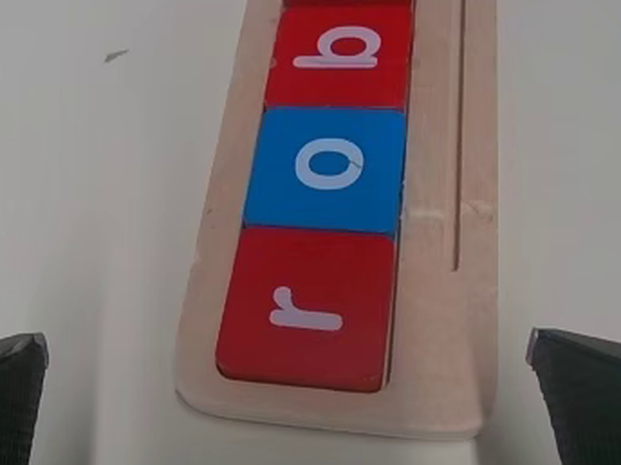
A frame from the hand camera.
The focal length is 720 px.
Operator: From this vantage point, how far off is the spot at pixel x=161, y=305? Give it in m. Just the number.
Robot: 0.137
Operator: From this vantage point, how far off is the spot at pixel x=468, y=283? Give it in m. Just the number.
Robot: 0.128
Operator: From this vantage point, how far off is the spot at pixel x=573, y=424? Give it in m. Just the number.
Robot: 0.107
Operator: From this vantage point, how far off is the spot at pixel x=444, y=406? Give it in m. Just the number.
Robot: 0.117
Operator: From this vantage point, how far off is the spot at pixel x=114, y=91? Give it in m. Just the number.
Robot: 0.169
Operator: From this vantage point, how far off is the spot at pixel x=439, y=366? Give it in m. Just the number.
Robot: 0.120
